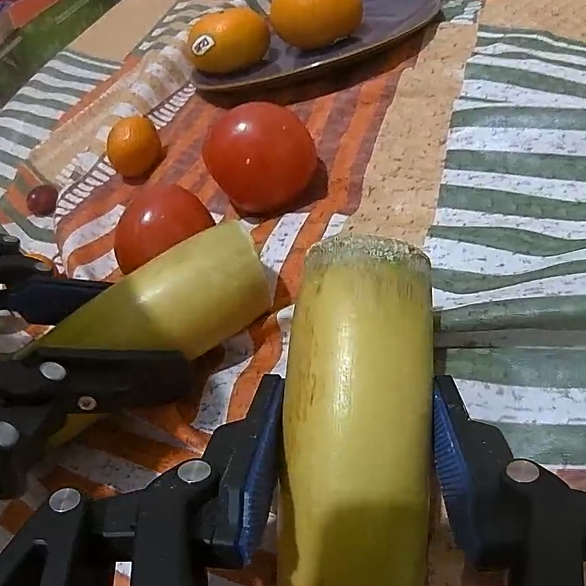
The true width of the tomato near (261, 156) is 44 millimeters.
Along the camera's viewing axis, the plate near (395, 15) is 288 millimeters out.
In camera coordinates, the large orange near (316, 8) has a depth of 252 millimeters.
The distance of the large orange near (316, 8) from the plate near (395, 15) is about 69 millimeters.
